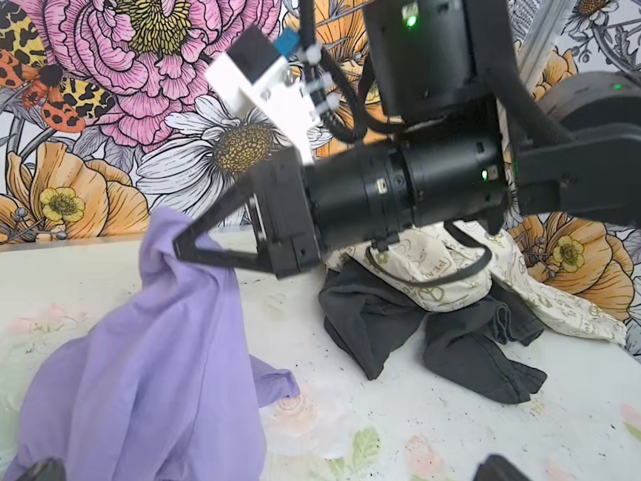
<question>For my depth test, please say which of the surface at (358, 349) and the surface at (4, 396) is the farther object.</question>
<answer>surface at (358, 349)</answer>
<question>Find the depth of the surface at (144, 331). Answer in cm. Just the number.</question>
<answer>30.1</answer>
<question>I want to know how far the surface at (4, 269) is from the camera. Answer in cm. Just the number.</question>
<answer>51.2</answer>
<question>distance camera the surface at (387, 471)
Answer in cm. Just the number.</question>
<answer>44.2</answer>
